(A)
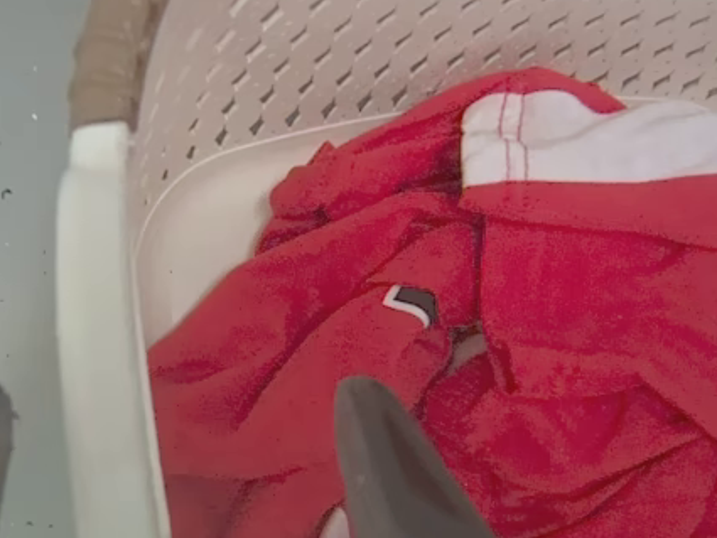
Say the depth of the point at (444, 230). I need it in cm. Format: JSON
{"value_cm": 28.3}

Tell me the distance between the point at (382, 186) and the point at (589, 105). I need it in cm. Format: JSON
{"value_cm": 6.6}

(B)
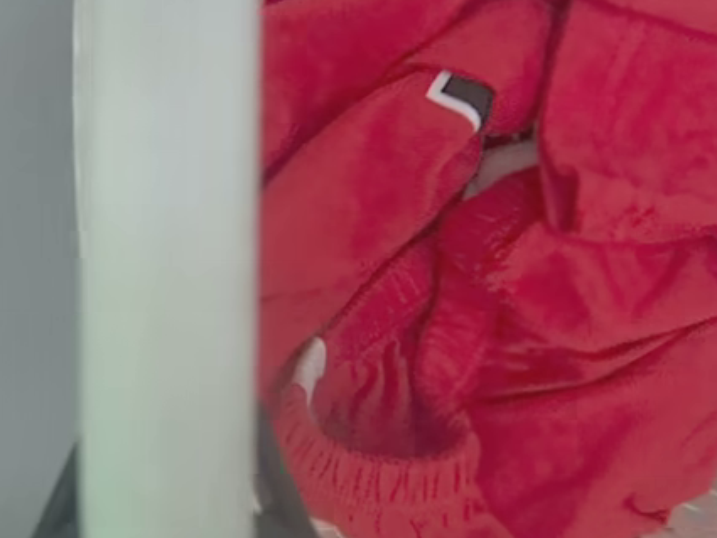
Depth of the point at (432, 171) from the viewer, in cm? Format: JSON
{"value_cm": 22.6}

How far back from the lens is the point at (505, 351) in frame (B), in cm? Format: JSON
{"value_cm": 23.3}

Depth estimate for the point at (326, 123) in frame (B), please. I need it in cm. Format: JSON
{"value_cm": 23.2}

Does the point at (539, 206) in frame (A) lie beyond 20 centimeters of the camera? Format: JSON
{"value": true}

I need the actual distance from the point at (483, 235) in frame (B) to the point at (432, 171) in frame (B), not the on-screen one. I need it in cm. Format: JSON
{"value_cm": 2.1}

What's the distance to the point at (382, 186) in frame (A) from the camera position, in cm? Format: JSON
{"value_cm": 29.0}

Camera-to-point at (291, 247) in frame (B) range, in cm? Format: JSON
{"value_cm": 21.8}

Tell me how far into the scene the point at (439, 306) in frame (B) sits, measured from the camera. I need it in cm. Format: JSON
{"value_cm": 23.2}

